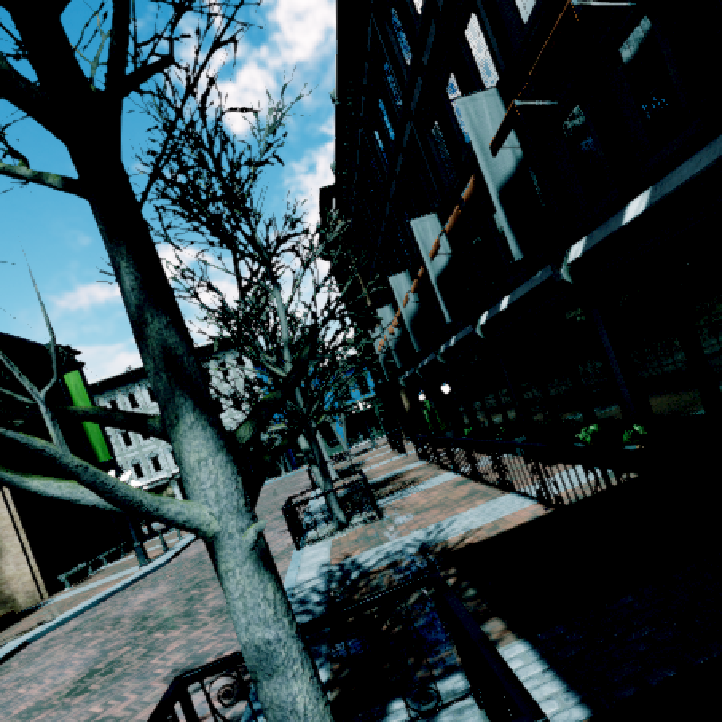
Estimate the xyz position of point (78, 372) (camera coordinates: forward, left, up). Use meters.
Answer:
(31.22, 16.61, -0.89)

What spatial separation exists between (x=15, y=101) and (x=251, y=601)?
280 cm

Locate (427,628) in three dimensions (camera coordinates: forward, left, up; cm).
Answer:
(510, -71, -285)

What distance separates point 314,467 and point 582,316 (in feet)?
22.6

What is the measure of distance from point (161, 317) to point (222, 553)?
1.31 m

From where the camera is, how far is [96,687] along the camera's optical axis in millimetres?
7585

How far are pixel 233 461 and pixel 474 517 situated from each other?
6776mm

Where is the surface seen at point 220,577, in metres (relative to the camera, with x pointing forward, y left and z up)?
(2.60, 0.73, -1.14)

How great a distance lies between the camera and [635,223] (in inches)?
262

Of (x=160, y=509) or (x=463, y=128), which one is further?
(x=463, y=128)

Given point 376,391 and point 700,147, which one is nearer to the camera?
point 700,147

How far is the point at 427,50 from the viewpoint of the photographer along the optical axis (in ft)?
39.1

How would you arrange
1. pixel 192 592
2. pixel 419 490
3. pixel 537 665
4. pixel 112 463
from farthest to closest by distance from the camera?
pixel 112 463 > pixel 419 490 > pixel 192 592 > pixel 537 665

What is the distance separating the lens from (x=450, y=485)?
40.5 ft

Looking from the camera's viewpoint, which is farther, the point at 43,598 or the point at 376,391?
the point at 376,391

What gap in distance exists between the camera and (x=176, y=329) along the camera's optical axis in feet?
9.48

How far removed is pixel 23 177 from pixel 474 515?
305 inches

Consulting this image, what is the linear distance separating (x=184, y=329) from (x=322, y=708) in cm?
218

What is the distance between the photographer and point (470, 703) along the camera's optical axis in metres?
3.58

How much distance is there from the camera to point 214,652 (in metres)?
7.18

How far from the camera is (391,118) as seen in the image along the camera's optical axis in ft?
51.9

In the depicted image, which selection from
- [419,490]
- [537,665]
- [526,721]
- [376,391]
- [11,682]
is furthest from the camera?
[376,391]

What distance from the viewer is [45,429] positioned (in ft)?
81.6
